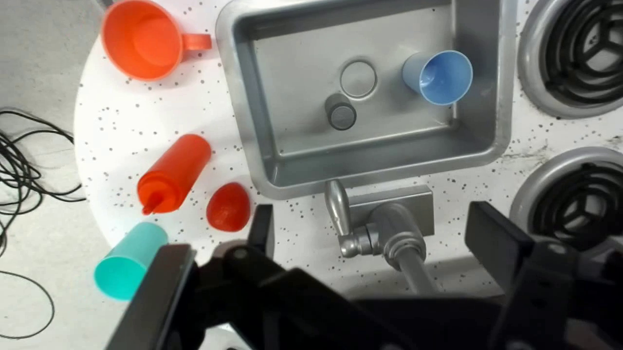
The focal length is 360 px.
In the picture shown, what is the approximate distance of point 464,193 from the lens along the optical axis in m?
0.349

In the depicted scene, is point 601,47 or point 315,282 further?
point 601,47

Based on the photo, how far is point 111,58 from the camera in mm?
265

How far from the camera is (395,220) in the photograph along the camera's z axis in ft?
1.044

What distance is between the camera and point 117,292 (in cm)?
30.9

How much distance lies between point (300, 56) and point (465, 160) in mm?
185

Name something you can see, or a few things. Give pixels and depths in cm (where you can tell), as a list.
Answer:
- drain ring (358, 78)
- sink (294, 63): 34.5 cm
- gray block (341, 113): 36.1 cm
- counter (190, 111): 32.7 cm

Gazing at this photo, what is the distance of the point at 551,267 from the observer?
10.9 cm

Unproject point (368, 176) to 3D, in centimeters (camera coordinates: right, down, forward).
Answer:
(5.4, 0.1, 33.7)

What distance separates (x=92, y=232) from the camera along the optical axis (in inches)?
39.55

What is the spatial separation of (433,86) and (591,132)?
0.158 meters

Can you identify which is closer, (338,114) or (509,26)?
(509,26)

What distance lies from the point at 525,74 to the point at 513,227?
22.6cm

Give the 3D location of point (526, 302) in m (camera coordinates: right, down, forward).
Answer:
(0.053, 0.031, 0.087)

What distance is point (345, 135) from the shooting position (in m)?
0.373

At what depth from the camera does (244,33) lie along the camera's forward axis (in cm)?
31.2

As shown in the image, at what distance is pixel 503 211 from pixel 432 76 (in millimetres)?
156

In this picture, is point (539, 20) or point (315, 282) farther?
point (539, 20)
